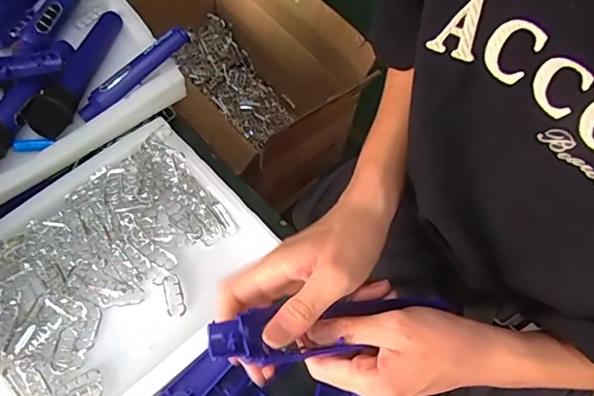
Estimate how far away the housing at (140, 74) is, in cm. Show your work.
Opposite edges: (80, 116), (187, 31)
Physical span ~ 17.6 cm
Span in pixels = sqrt((187 - 80)**2 + (116 - 31)**2) = 137 px
Focal length ~ 500 px
Depth = focal length * physical span / span in pixels = 500 * 17.6 / 137 = 64.2 cm
